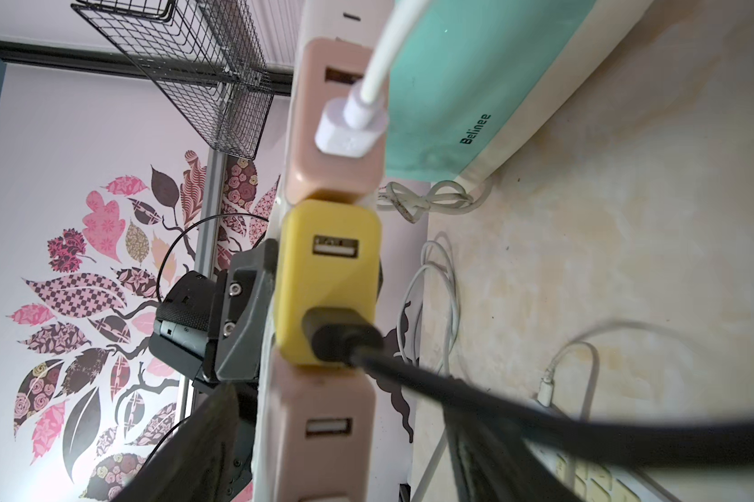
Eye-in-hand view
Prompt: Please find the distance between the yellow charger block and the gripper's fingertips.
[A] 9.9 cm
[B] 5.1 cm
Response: B

